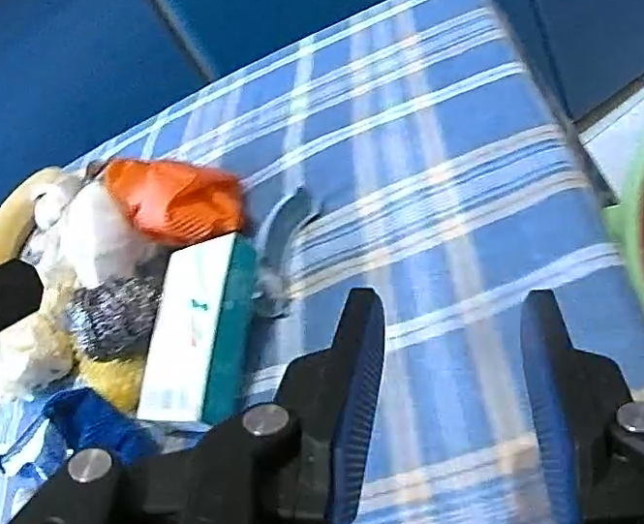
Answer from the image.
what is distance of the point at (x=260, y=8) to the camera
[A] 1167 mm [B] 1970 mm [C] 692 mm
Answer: [C]
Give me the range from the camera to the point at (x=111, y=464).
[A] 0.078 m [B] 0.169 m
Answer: [A]
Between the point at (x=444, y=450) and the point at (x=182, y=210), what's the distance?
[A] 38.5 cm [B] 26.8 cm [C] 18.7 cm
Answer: [C]
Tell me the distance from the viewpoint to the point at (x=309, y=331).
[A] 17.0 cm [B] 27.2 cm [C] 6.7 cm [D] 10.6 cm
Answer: [B]
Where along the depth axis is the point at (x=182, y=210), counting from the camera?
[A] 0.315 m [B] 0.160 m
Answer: [A]
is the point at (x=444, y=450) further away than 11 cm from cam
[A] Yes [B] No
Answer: [A]
